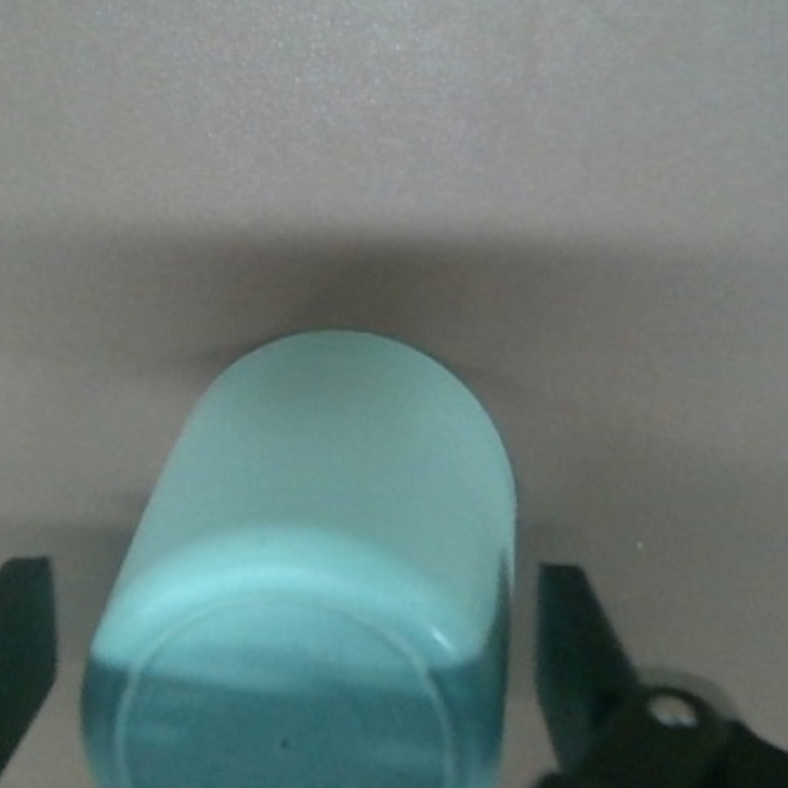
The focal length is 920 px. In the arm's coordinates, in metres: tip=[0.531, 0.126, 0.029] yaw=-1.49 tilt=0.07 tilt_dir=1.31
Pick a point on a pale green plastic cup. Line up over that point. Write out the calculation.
Pale green plastic cup: at (298, 661)
Going straight down, the gripper lands at: (304, 595)
Error right in the image ≈ 0.006 m
Error up in the image ≈ 0.016 m (as if seen from straight overhead; perspective puts the point's pixel below the landing spot)
Image right, in the arm's axes = (cos(yaw), sin(yaw)) = (cos(-1.49), sin(-1.49)) = (0.081, -0.997)
Image up, in the arm's axes = (-sin(yaw), cos(yaw)) = (0.997, 0.081)
Move = error right · image right + error up · image up = 0.006 · (0.081, -0.997) + 0.016 · (0.997, 0.081) = (0.016, -0.005) m
New position = tip + move = (0.531, 0.126) + (0.016, -0.005) = (0.547, 0.121) m
Length of the move = √(0.016² + (-0.005)²) = 0.017 m
Lined up before moving (within 0.02 m)? 0.017 < 0.02, so yes
